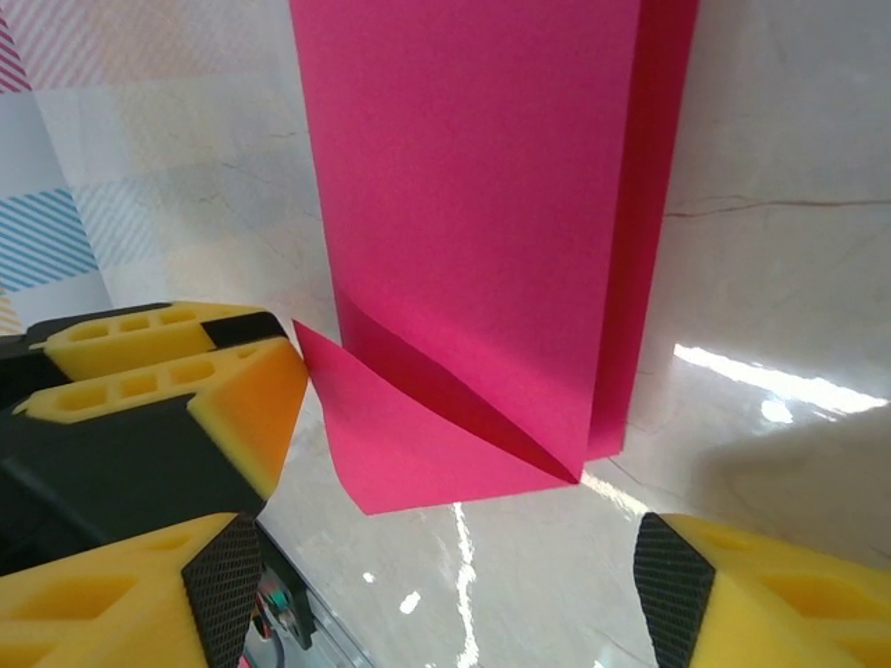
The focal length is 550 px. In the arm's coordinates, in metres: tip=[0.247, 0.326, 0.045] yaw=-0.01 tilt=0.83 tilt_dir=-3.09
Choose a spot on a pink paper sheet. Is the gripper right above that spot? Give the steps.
Pink paper sheet: at (478, 166)
Spot straight below the gripper: (538, 473)
Offset right in the picture ≈ -0.021 m
Offset up in the picture ≈ 0.056 m
Picture right, in the arm's axes = (cos(yaw), sin(yaw)) = (cos(-0.01), sin(-0.01)) = (1.000, -0.010)
Picture up, in the arm's axes = (-sin(yaw), cos(yaw)) = (0.010, 1.000)
Move = offset right × picture right + offset up × picture up = -0.021 × (1.000, -0.010) + 0.056 × (0.010, 1.000) = (-0.020, 0.056) m
New position = tip + move = (0.247, 0.326) + (-0.020, 0.056) = (0.227, 0.382) m
Distance to move = √((-0.020)² + 0.056²) = 0.059 m
Lined up (within 0.02 m)? 0.059 ≥ 0.02, so no
